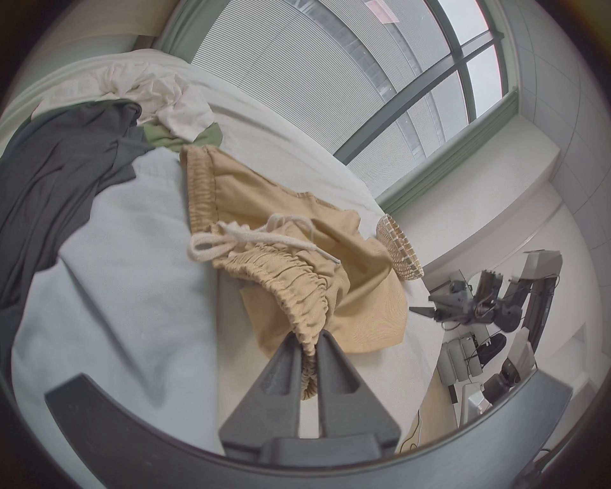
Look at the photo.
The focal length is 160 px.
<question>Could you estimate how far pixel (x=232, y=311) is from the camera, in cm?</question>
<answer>13.8 cm from the camera.</answer>
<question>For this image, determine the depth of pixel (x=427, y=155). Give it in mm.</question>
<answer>1411 mm, roughly.</answer>
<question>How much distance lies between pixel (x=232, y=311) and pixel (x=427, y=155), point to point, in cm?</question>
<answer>I'd say 217.7 cm.</answer>
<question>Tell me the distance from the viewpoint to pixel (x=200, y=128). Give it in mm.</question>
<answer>Pixel (x=200, y=128) sits about 218 mm away.</answer>
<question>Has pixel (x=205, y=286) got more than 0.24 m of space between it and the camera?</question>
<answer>no</answer>
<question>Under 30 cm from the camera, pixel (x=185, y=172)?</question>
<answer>yes</answer>
